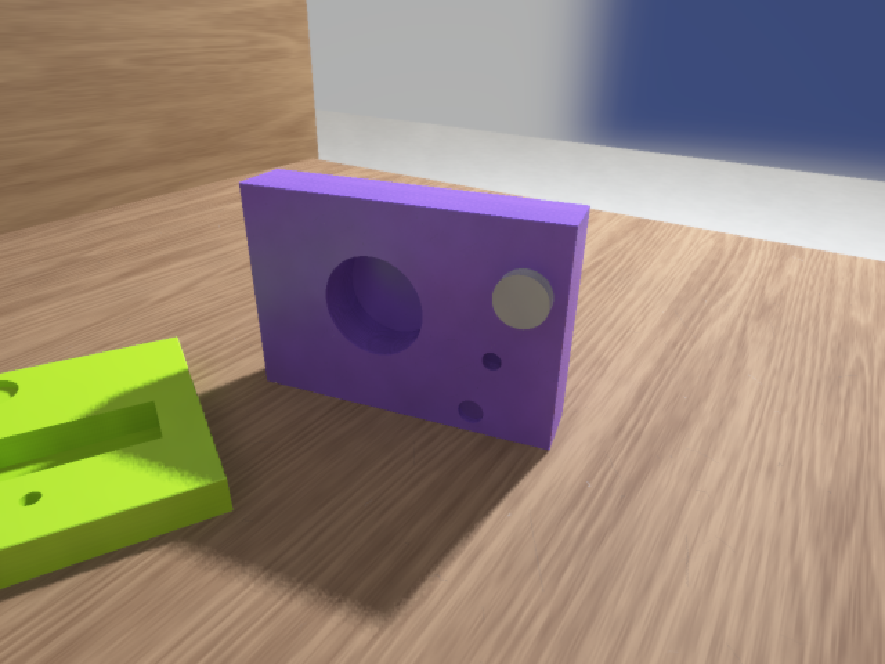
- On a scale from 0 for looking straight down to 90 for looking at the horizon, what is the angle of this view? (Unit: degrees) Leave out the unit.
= 62
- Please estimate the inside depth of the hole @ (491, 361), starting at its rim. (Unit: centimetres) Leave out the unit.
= 0.7
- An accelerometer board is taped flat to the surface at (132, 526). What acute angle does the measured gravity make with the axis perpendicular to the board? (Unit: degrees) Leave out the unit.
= 90
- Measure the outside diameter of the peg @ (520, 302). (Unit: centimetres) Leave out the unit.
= 2.6
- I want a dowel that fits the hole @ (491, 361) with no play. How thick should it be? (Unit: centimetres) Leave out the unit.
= 1.0
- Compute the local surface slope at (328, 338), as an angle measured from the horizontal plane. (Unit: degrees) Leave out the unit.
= 90
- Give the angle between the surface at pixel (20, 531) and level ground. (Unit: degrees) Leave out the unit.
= 0
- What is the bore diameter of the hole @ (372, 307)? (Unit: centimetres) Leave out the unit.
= 5.4
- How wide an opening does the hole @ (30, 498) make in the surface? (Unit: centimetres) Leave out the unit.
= 0.8
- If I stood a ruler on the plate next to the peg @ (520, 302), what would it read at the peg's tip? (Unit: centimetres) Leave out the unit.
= 0.8
